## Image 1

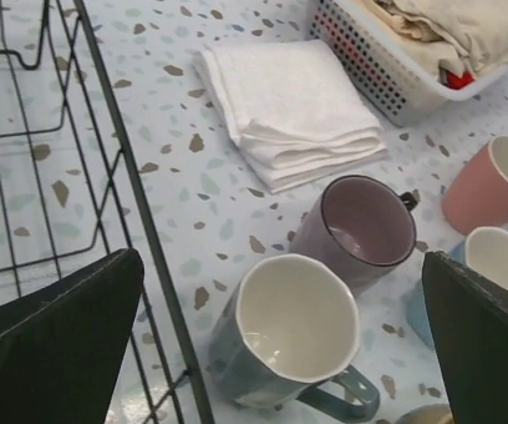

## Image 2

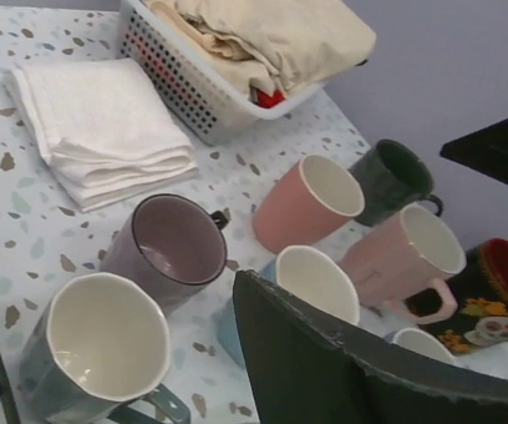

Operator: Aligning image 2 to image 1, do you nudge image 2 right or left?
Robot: Right.
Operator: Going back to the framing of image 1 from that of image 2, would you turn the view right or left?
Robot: Left.
